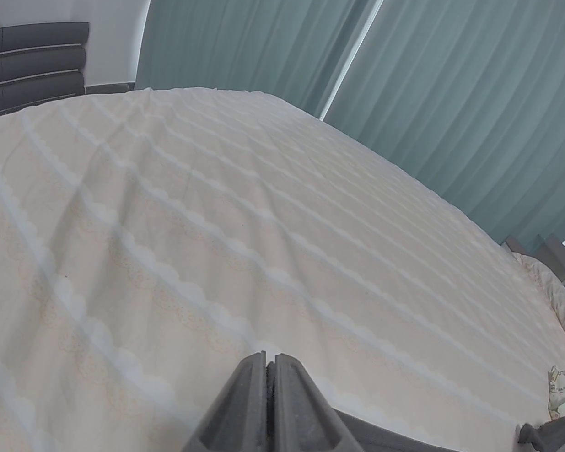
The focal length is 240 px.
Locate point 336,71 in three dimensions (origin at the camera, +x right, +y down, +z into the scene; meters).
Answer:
(0.303, -0.851, 1.168)

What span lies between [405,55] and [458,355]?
1.357 meters

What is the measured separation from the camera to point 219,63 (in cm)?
137.8

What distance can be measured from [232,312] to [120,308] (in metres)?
0.090

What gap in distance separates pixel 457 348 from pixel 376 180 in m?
0.501

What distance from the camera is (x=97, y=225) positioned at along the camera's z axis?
191mm

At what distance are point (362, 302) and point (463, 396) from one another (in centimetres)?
18.7

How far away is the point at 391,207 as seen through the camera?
54.8 centimetres

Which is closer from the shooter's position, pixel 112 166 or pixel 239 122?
pixel 112 166

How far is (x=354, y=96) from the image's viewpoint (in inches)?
47.74

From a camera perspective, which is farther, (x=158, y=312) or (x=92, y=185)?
(x=92, y=185)

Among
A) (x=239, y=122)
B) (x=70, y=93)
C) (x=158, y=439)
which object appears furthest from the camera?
(x=70, y=93)

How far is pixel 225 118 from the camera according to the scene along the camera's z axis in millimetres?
554

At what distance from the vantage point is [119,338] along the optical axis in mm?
135

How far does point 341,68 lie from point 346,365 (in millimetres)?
1402

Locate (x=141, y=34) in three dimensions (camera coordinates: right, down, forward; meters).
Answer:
(-1.062, -1.502, 1.355)

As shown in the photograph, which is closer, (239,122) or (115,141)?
(115,141)

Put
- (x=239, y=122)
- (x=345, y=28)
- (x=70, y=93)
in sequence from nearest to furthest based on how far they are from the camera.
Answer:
(x=239, y=122) → (x=345, y=28) → (x=70, y=93)

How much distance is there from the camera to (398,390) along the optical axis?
0.193 meters

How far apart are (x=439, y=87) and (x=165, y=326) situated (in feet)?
4.890

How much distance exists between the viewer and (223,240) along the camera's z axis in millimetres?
250

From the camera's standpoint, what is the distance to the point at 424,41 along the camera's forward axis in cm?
93.6

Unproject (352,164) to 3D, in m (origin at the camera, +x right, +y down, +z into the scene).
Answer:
(0.209, -0.184, 0.686)
